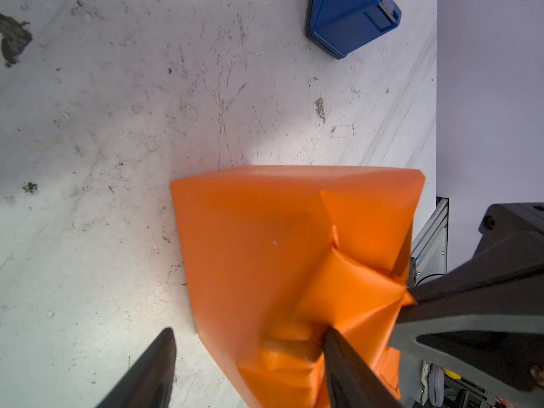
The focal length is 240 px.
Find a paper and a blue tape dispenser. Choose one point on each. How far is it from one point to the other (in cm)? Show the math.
Paper: at (267, 250), depth: about 10.1 cm
Blue tape dispenser: at (351, 26), depth: about 21.5 cm
Offset in the image plane: about 19.0 cm
Depth offset = 21.5 - 10.1 = 11.4 cm
Straight-line distance = sqrt(offset in the image plane^2 + depth offset^2) = sqrt(19.0^2 + 11.4^2) = 22.2 cm
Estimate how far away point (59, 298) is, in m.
0.148
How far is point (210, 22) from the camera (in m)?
0.179
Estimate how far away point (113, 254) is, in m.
0.163
